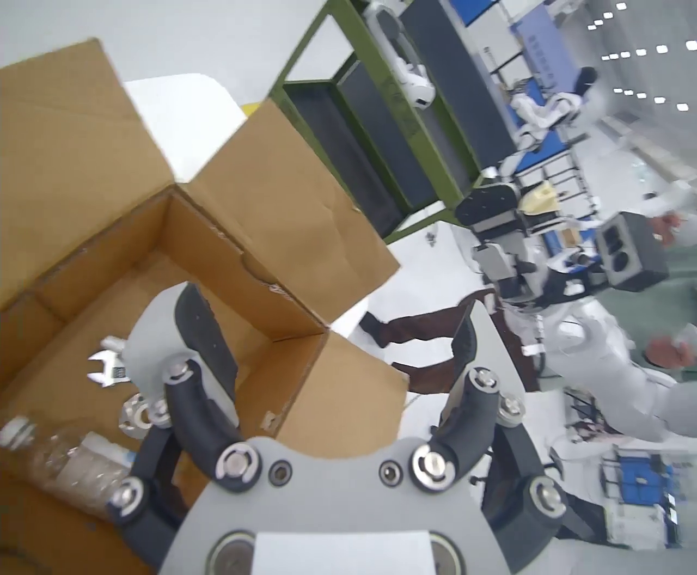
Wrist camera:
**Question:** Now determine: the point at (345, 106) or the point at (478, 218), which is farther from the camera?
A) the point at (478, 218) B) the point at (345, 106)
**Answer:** B

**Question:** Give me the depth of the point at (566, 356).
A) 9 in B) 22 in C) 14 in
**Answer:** C

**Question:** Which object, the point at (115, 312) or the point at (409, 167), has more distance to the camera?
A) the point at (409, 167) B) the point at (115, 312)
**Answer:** A

